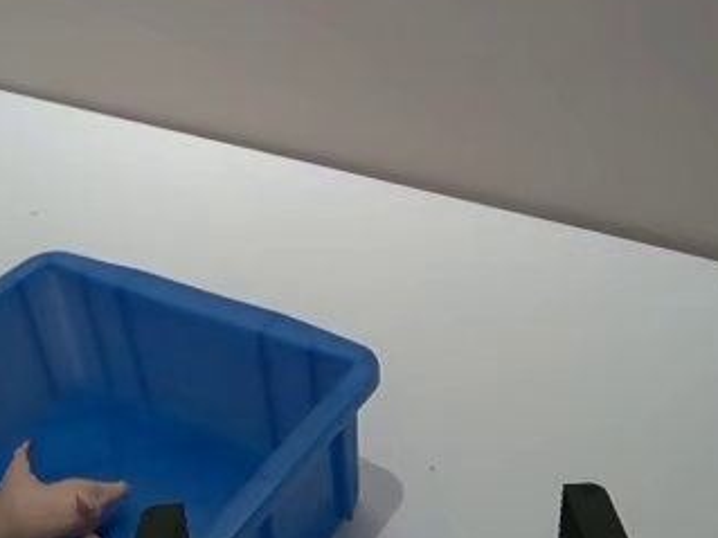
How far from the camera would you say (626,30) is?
47.0cm

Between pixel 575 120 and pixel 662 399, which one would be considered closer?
pixel 662 399

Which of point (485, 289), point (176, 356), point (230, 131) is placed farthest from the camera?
point (230, 131)

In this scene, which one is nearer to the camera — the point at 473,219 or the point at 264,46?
the point at 473,219

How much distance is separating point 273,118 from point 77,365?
26.9cm

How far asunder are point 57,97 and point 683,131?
50.0 cm

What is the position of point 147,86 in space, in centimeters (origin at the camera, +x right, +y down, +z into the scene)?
(-16.1, -13.9, 67.7)

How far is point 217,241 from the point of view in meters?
0.54

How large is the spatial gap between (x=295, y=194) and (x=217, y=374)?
0.23 meters

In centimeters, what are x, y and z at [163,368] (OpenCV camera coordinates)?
(-8.7, 4.4, 39.0)

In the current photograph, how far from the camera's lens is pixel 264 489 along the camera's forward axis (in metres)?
0.28

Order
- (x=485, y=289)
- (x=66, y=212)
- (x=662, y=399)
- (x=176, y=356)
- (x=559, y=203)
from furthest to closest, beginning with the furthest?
(x=66, y=212) > (x=559, y=203) > (x=485, y=289) > (x=662, y=399) > (x=176, y=356)

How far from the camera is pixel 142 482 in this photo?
37.4cm

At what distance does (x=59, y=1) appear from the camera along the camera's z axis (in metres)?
0.68

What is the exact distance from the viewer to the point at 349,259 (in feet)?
1.70

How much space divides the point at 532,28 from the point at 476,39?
0.04 meters

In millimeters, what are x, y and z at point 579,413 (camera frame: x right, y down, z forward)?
(100, 66, 403)

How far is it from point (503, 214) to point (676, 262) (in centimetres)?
10.8

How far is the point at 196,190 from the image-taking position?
59.5 centimetres

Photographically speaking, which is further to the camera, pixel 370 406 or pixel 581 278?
pixel 581 278

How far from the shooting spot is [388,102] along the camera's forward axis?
22.51 inches

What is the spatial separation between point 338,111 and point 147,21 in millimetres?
164

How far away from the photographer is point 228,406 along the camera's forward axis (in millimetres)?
380
